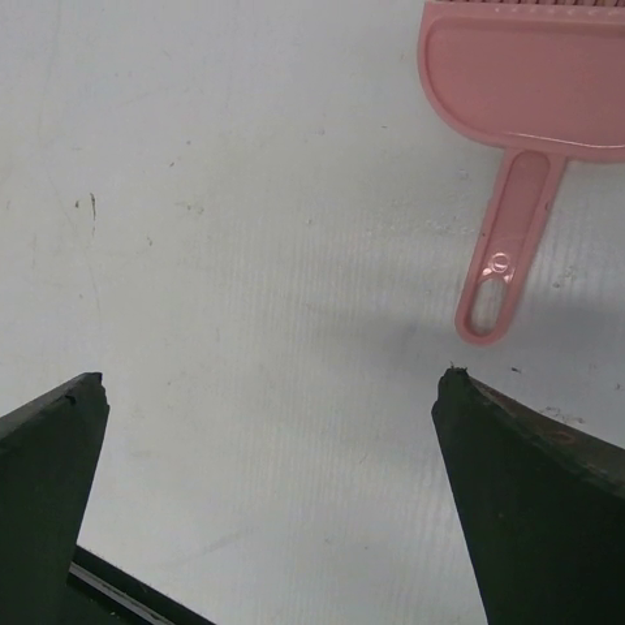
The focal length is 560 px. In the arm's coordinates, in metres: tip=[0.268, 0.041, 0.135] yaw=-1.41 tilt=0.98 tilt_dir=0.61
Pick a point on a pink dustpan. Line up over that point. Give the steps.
Pink dustpan: pixel (568, 78)
Where the gripper would land: (418, 348)
Gap right in the picture ≈ 0.059 m
Gap up in the picture ≈ 0.106 m
Picture right, in the arm's axes = (cos(yaw), sin(yaw)) = (cos(-1.41), sin(-1.41)) = (0.160, -0.987)
Picture up, in the arm's axes = (-sin(yaw), cos(yaw)) = (0.987, 0.160)
Move = gap right × picture right + gap up × picture up = 0.059 × (0.160, -0.987) + 0.106 × (0.987, 0.160) = (0.114, -0.041) m
Target = tip + move = (0.268, 0.041) + (0.114, -0.041) = (0.382, 0.000) m
Length of the move = √(0.114² + (-0.041)²) = 0.121 m
Lined up already (within 0.02 m)? 0.121 ≥ 0.02, so no
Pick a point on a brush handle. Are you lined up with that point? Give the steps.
Brush handle: pixel (529, 176)
Where the gripper would land: (418, 348)
Gap right in the picture ≈ 0.046 m
Gap up in the picture ≈ 0.072 m
Picture right, in the arm's axes = (cos(yaw), sin(yaw)) = (cos(-1.41), sin(-1.41)) = (0.160, -0.987)
Picture up, in the arm's axes = (-sin(yaw), cos(yaw)) = (0.987, 0.160)
Move = gap right × picture right + gap up × picture up = 0.046 × (0.160, -0.987) + 0.072 × (0.987, 0.160) = (0.078, -0.034) m
Target = tip + move = (0.268, 0.041) + (0.078, -0.034) = (0.346, 0.007) m
Length of the move = √(0.078² + (-0.034)²) = 0.085 m
Lined up (within 0.02 m)? 0.085 ≥ 0.02, so no
